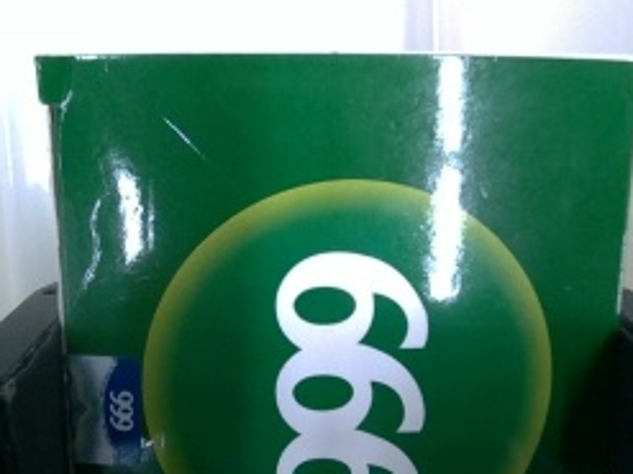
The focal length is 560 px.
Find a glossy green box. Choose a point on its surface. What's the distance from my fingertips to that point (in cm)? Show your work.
Where the fingertips would meet: pixel (324, 306), depth: about 11.2 cm
Glossy green box: pixel (339, 213), depth: about 7.3 cm
Ahead = object depth - fingertip depth = 7.3 - 11.2 = -3.9 cm
Right of the fingertips: about -0.1 cm
Down from the fingertips: about -1.4 cm
Total distance = sqrt(ahead^2 + right^2 + down^2) = sqrt((-3.9)^2 + (-0.1)^2 + (-1.4)^2) = 4.1 cm
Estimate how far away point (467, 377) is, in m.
0.076
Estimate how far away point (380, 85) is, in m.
0.070
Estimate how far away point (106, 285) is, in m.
0.075
